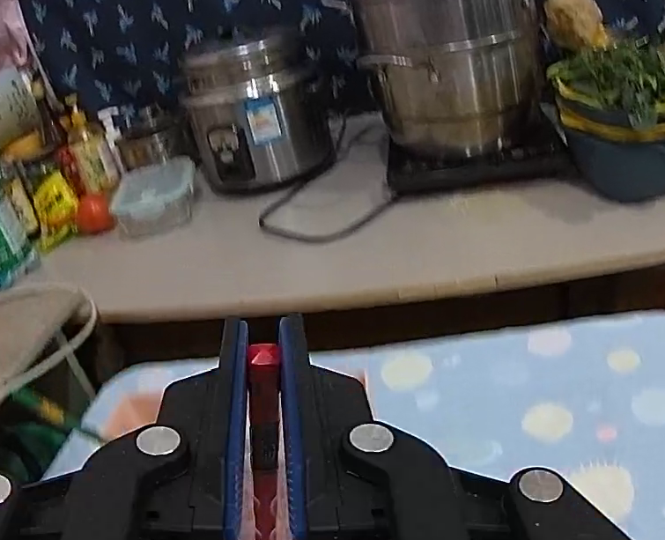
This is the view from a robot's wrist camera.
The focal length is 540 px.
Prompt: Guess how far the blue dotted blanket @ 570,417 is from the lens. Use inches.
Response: 17.7 inches

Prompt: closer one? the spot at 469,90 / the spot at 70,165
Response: The spot at 469,90

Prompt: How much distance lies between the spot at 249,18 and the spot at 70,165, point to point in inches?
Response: 19.3 inches

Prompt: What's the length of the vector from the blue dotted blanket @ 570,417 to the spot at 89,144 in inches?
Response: 39.5 inches

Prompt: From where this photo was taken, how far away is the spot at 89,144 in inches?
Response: 40.6 inches

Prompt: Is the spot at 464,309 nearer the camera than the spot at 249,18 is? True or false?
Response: True

